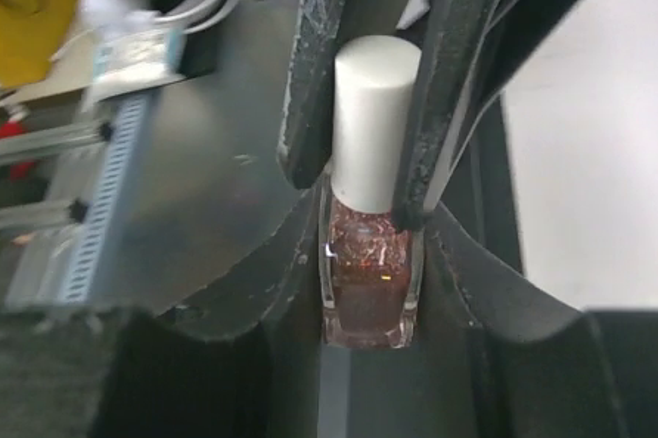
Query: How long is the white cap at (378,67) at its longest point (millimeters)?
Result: 32 mm
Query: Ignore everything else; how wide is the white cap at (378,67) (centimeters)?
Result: 1.2 cm
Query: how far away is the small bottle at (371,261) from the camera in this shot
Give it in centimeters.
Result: 10.7 cm
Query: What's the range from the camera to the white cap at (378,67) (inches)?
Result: 3.7 in
